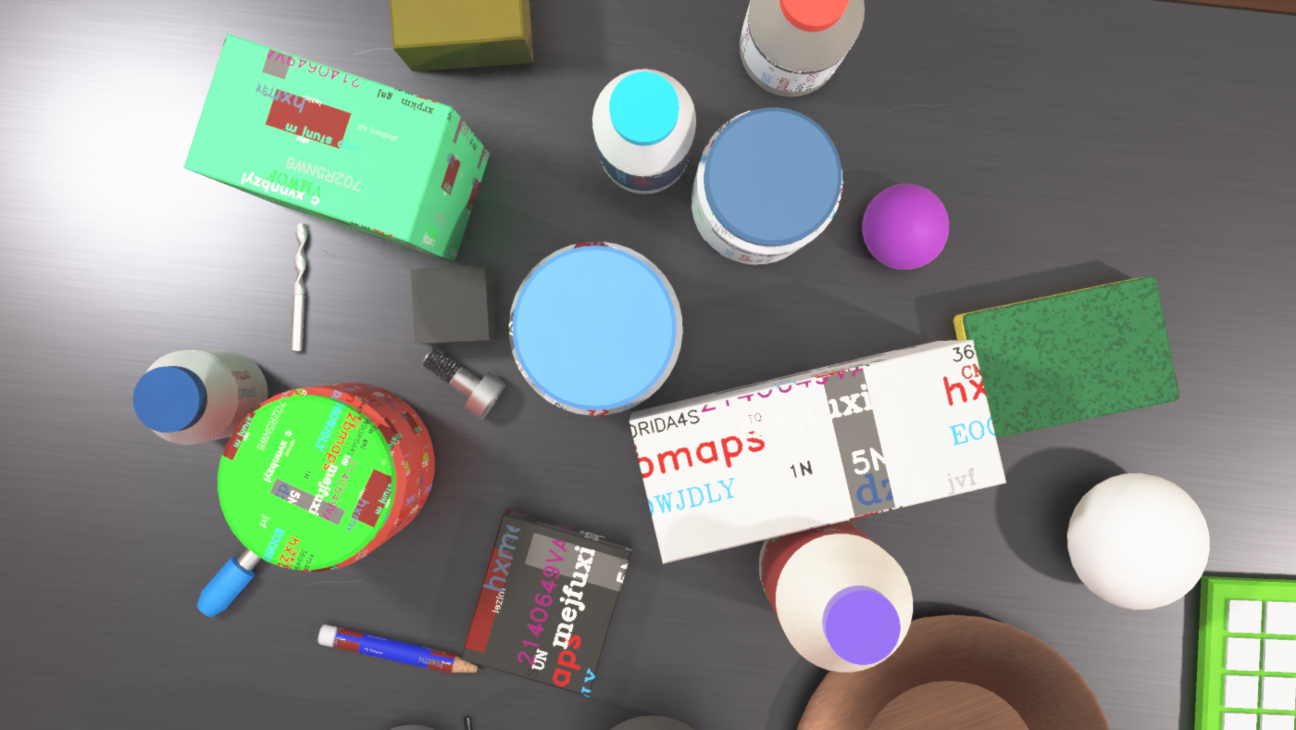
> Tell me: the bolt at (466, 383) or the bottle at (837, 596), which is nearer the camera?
The bottle.
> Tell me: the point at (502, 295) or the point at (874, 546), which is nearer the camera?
The point at (874, 546).
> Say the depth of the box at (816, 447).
~0.696 m.
